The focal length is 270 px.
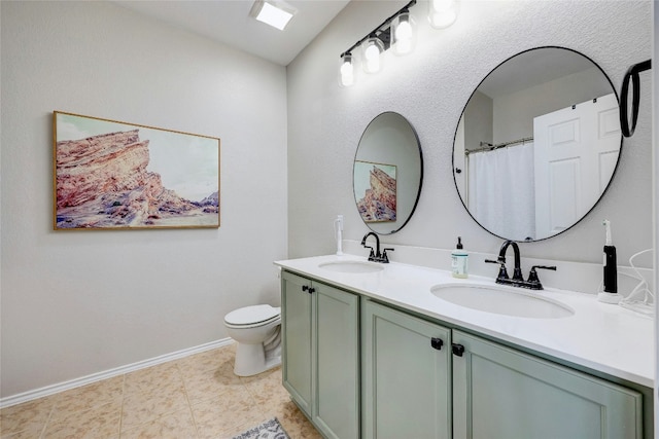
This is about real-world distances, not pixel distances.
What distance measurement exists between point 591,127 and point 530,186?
28 cm

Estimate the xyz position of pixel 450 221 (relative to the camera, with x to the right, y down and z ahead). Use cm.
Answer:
(65, 1, 142)

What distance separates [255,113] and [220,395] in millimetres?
2396

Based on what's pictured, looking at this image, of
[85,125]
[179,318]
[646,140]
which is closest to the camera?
[646,140]

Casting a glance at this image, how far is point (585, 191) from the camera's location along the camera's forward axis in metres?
1.00

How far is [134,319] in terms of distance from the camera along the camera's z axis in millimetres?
2088

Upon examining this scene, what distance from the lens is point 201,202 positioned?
2342 millimetres

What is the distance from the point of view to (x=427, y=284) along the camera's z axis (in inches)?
46.1

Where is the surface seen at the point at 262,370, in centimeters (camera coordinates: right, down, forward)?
(-51, 116, 203)

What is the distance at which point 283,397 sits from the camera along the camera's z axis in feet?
5.74

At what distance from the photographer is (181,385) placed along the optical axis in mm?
1894

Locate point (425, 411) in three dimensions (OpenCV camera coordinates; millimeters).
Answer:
(316, 632, 874)

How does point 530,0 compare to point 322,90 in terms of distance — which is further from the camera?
point 322,90

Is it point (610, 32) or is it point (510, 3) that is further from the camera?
point (510, 3)

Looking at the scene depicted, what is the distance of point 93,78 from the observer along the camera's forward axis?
1.92 metres

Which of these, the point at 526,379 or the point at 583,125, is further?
the point at 583,125

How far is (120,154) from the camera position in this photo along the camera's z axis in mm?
2006

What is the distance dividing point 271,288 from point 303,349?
136cm

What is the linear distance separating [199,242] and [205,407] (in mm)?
1260

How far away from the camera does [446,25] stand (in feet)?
4.37

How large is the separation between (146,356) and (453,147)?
2.68 metres

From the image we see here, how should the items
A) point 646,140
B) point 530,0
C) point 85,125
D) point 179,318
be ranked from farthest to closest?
point 179,318 > point 85,125 > point 530,0 > point 646,140

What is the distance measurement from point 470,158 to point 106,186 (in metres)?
2.42
